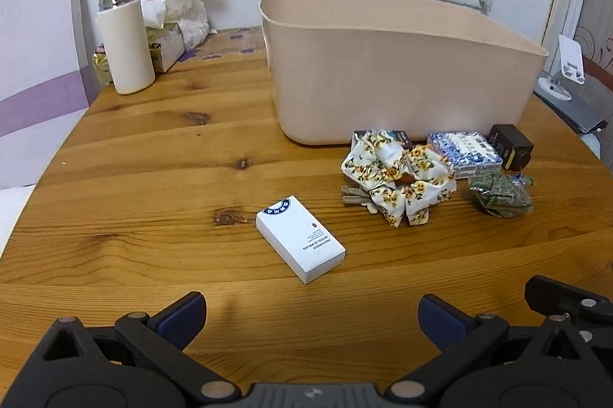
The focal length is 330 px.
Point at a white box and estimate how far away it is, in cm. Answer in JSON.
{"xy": [287, 225], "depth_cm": 21.3}
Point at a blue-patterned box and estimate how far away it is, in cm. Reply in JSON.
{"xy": [468, 149], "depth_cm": 26.9}
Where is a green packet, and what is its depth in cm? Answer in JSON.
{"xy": [502, 194], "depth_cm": 22.4}
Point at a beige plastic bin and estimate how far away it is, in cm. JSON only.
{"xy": [352, 61], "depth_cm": 22.1}
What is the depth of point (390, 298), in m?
0.20
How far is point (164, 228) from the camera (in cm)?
22.8
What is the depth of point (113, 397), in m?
0.05
